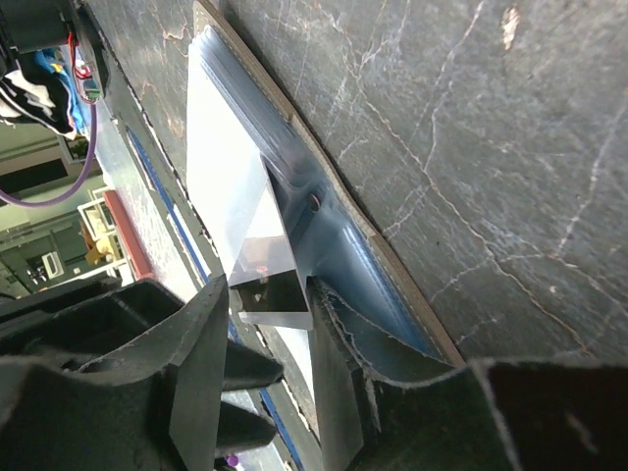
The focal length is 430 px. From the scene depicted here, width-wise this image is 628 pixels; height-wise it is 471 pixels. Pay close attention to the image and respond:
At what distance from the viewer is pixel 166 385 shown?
0.06 meters

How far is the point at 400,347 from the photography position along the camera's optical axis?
8.7 centimetres

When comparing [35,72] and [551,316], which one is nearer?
[551,316]

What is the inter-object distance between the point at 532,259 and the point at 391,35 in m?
0.05

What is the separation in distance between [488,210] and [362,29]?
47 mm

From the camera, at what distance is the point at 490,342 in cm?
9.8

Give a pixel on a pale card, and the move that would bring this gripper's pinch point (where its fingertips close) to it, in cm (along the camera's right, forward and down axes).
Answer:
[251, 226], offset (-0.6, 0.3, -2.1)

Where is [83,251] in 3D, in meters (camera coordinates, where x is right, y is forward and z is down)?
(-2.684, 4.686, 0.188)

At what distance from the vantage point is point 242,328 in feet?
0.98

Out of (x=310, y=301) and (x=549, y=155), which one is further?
(x=310, y=301)

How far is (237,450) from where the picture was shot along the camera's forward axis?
173mm

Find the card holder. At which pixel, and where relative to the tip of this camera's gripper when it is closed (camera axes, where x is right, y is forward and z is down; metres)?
(339,250), offset (0.024, -0.019, -0.013)

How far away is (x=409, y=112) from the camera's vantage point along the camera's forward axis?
9.1 cm

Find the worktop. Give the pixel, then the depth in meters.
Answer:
(525,147), 0.073 meters

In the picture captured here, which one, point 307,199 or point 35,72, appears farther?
point 35,72

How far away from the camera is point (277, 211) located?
131 millimetres

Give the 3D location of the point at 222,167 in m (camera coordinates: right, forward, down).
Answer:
(-0.034, 0.154, -0.025)

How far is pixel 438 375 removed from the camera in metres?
0.07

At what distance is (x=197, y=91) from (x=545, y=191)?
116mm

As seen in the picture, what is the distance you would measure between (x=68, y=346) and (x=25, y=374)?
0.498 feet
